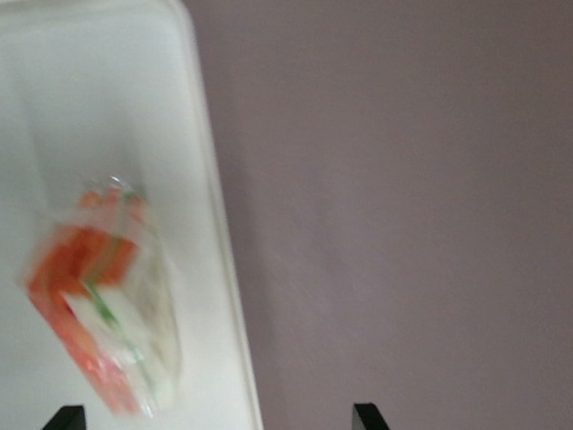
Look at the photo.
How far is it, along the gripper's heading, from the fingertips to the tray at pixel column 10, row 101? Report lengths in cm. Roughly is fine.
Around 15 cm

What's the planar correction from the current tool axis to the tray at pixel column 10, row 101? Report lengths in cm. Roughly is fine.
Left by 14 cm / up by 13 cm

